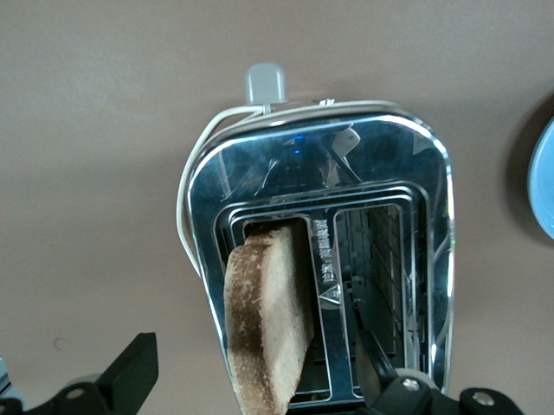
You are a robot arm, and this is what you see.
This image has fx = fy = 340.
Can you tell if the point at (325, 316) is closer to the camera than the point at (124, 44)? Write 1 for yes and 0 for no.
1
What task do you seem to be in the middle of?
putting bread in a toaster
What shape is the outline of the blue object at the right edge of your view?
rounded
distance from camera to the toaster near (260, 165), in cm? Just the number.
18.0
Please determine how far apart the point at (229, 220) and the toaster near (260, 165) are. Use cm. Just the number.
3.6
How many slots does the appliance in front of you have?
two
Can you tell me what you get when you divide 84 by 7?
Dividing 84 by 7 gives 12.
